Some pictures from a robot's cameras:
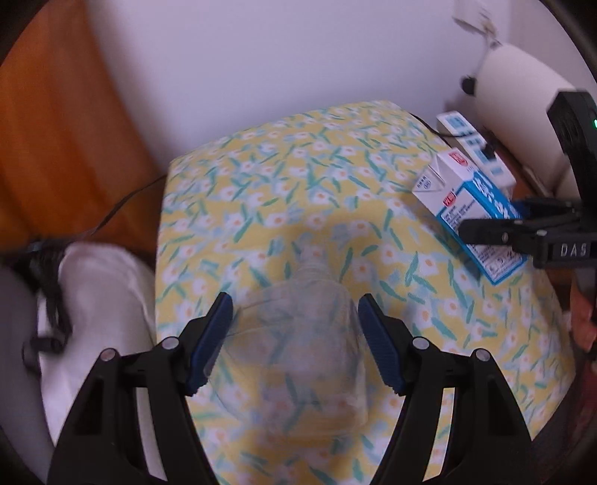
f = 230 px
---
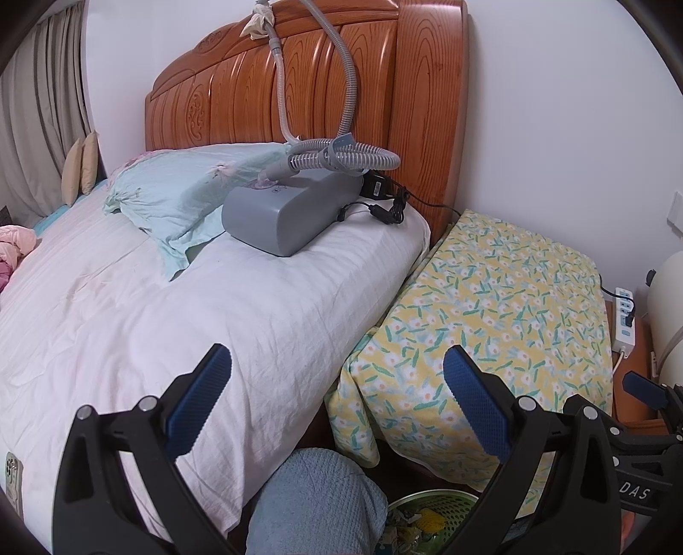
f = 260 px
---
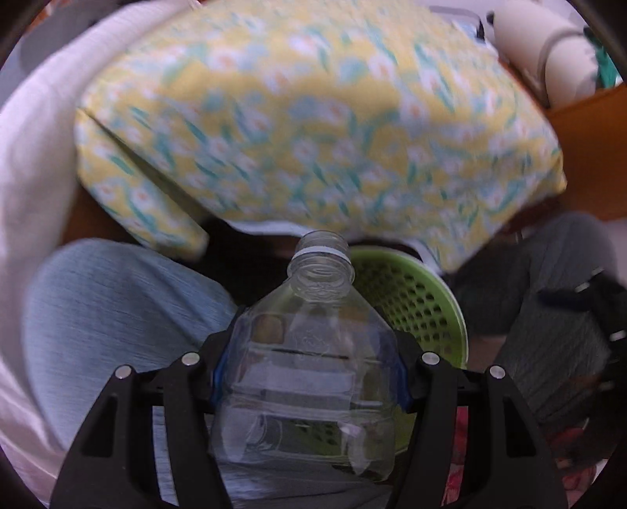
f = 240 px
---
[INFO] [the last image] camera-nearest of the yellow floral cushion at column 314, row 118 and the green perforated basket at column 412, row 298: The yellow floral cushion
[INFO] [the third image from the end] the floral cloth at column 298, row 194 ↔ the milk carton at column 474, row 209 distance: 0.160 meters
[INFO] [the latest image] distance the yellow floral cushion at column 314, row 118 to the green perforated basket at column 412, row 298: 0.301 meters
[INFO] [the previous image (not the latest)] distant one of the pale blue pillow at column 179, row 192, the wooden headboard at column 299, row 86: The wooden headboard
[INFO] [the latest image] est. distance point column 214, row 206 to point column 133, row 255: 0.128 meters
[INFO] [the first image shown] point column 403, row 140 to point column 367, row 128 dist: 0.053 meters
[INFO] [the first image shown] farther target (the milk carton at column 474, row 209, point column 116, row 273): Point column 116, row 273
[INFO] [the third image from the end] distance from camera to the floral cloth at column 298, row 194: 0.225 meters
